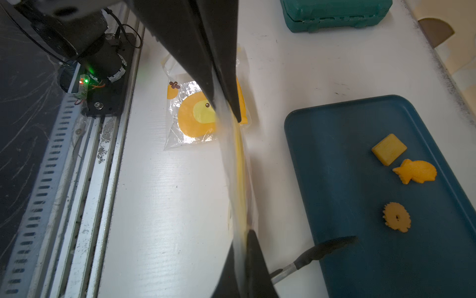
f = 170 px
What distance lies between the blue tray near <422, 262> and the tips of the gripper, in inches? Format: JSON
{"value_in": 13}
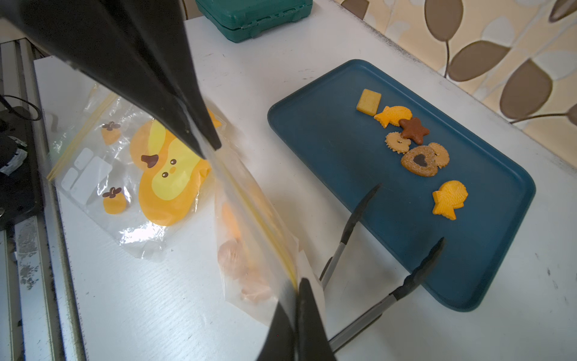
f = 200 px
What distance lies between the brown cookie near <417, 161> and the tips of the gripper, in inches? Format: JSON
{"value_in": 12}
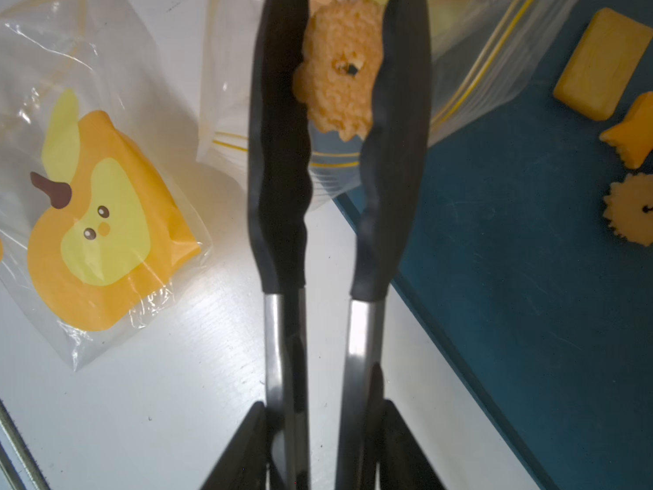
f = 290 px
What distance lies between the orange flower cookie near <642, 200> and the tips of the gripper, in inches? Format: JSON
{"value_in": 9}
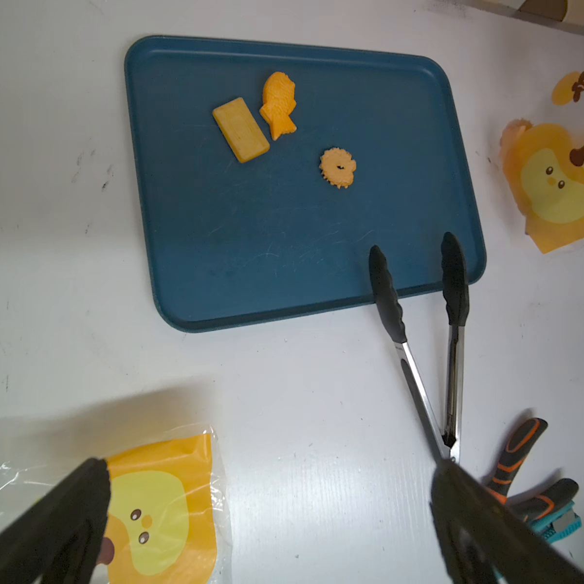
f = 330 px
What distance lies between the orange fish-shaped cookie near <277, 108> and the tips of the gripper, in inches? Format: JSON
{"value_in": 13}
